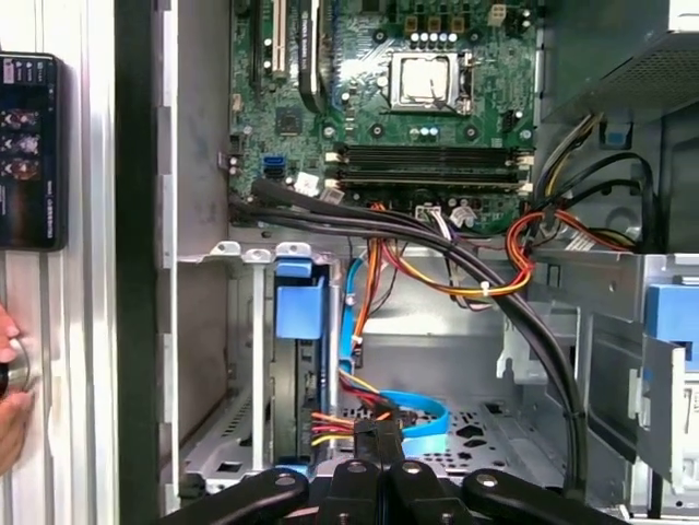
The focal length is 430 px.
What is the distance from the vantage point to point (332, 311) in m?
0.225

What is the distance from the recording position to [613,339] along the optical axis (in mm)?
233

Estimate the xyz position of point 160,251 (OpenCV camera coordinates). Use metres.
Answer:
(-0.090, -0.008, 0.204)

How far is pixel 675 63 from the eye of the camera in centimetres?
23.4

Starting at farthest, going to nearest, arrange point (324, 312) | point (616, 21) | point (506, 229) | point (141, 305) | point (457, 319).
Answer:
1. point (457, 319)
2. point (506, 229)
3. point (616, 21)
4. point (324, 312)
5. point (141, 305)

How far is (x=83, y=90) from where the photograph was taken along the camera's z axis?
372mm

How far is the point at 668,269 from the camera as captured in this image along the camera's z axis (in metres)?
0.202

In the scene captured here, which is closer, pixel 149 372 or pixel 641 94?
pixel 149 372

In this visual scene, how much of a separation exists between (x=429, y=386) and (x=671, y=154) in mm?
269

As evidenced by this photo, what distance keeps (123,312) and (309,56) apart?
19.1 cm

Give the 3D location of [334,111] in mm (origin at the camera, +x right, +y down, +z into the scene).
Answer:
(-12, -126, 346)

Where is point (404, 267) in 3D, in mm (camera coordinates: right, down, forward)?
(36, 0, 286)

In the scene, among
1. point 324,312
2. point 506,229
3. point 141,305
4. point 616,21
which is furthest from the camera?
point 506,229

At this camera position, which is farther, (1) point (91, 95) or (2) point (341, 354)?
(1) point (91, 95)

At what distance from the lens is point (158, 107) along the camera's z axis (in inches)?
7.87

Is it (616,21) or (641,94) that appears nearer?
(616,21)

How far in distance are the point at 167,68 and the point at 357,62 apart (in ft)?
0.606

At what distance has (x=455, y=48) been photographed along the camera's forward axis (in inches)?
13.34

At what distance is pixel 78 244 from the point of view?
1.248 ft

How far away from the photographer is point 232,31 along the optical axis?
1.145 ft

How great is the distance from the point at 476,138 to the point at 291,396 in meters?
0.246

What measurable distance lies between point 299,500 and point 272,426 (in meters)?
0.128

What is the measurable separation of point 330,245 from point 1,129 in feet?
0.973
